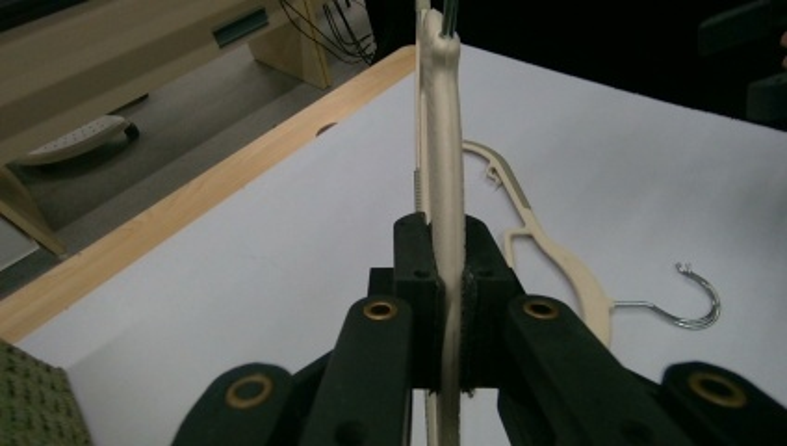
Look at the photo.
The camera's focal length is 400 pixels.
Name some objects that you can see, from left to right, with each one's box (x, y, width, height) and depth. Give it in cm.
wooden desk: [0, 0, 330, 255]; 110.3 cm
wooden desk: [0, 46, 787, 400]; 38.9 cm

